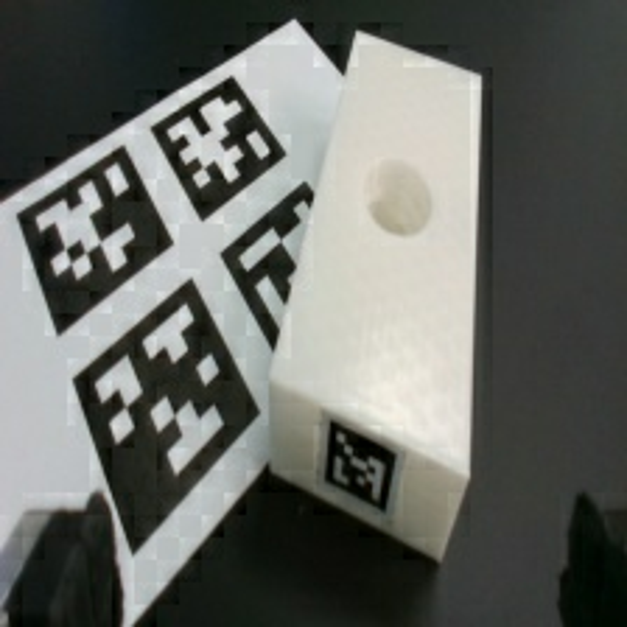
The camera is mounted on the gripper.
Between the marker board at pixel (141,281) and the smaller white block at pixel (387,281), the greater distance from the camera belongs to the marker board.
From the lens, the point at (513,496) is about fifteen centimetres away.
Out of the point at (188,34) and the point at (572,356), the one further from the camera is the point at (188,34).
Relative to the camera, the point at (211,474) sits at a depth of fifteen centimetres.
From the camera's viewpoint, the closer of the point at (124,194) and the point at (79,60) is the point at (124,194).
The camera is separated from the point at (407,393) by thirteen centimetres.
